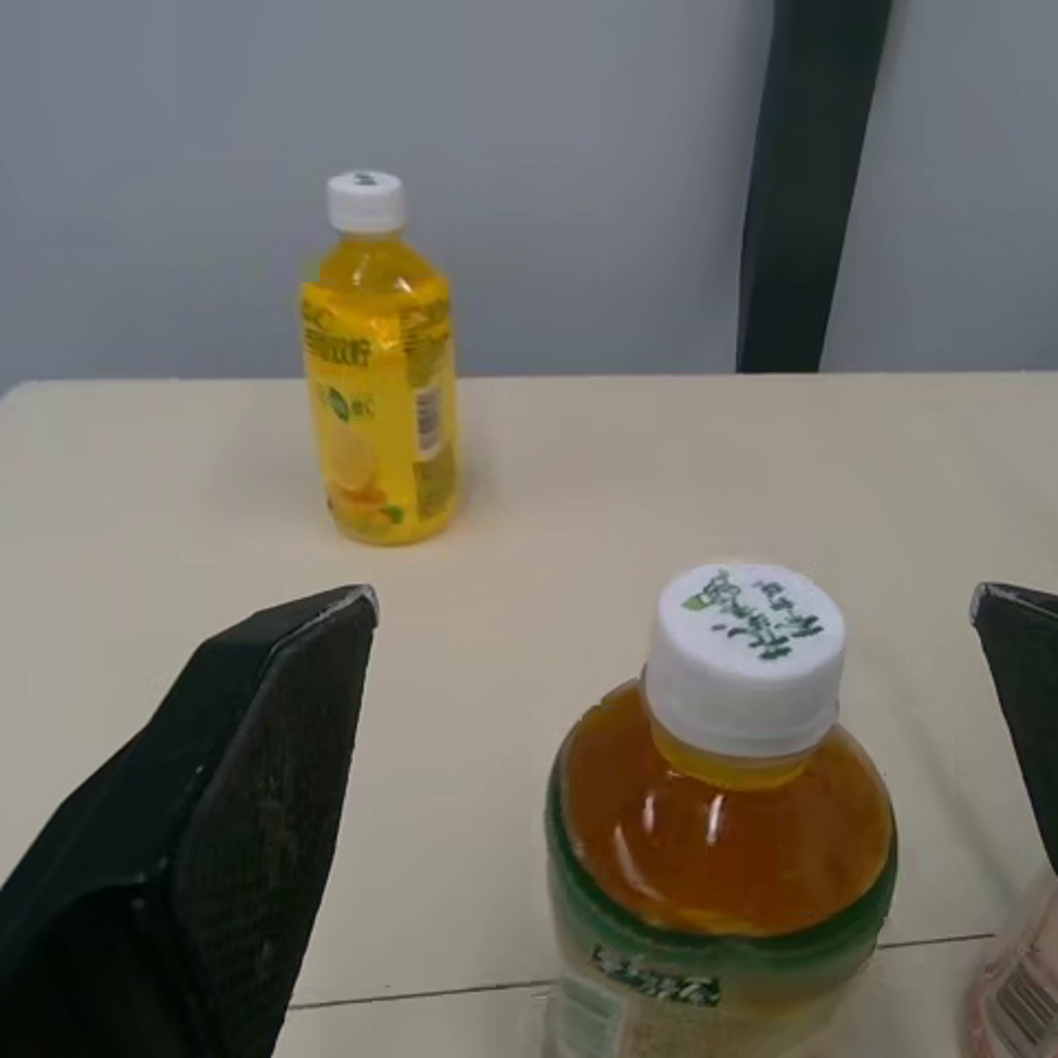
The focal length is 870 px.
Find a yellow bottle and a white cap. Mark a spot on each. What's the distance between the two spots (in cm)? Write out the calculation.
Yellow bottle: at (378, 342), depth ≈ 34.0 cm
White cap: at (750, 638), depth ≈ 12.6 cm
Difference in the image plane ≈ 14.2 cm
Depth difference = 34.0 - 12.6 = 21.4 cm
Distance = √(difference in the image plane² + depth difference²) = √(14.2² + 21.4²) = 25.7 cm
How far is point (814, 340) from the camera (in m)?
0.739
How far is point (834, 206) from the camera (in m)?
0.673
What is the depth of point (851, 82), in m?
0.619
